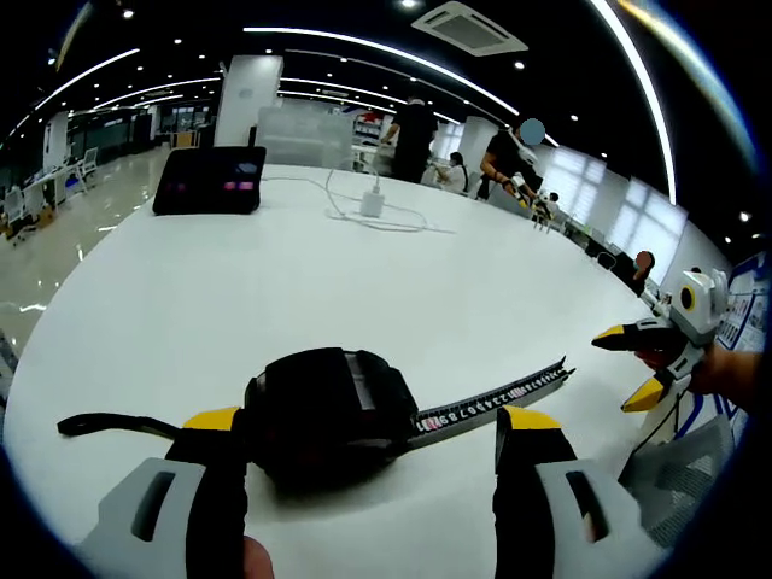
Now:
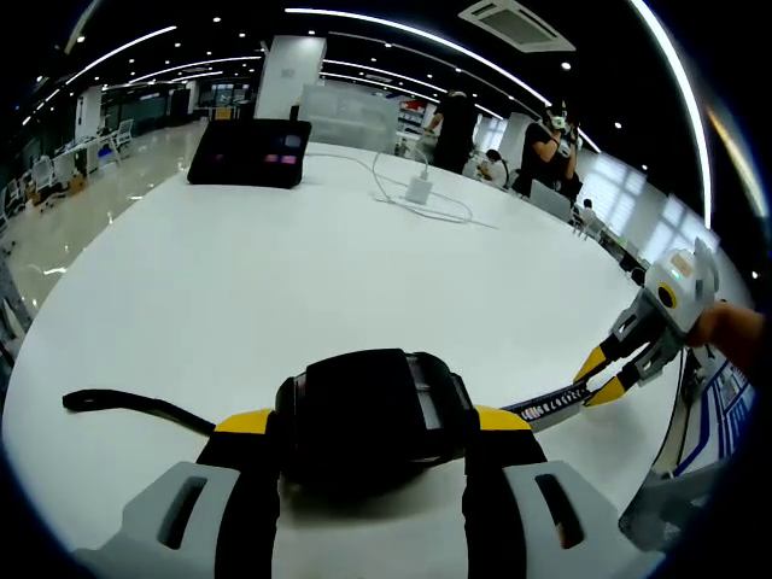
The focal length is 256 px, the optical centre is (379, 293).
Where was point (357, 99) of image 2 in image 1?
[314, 117]
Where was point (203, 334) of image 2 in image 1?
[179, 356]
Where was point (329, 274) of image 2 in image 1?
[289, 292]
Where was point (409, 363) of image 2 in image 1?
[347, 358]
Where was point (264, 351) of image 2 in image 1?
[234, 366]
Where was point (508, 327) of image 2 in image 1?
[464, 325]
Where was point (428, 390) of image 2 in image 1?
[364, 379]
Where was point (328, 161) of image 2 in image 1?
[283, 183]
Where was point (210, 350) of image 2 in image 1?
[186, 369]
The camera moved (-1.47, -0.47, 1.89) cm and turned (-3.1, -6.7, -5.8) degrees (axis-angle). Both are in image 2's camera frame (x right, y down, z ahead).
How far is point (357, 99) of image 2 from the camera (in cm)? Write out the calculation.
Same point in image 1: (314, 117)
Lens distortion: too large to triangulate
Depth ≈ 90.5 cm
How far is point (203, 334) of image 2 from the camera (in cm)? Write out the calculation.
Same point in image 1: (179, 356)
Lens distortion: too large to triangulate
Depth ≈ 16.3 cm
